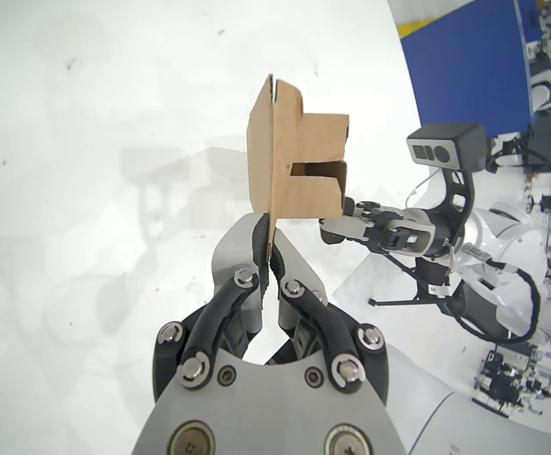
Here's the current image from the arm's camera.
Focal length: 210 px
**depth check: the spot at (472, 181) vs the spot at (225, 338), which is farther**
The spot at (472, 181)

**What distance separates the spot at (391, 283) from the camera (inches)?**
Approx. 69.8 in

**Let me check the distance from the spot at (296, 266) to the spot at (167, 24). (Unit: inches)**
Approx. 12.2 in

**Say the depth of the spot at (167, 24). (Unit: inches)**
Approx. 8.6 in

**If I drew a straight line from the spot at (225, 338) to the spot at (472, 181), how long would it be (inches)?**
Approx. 10.7 in

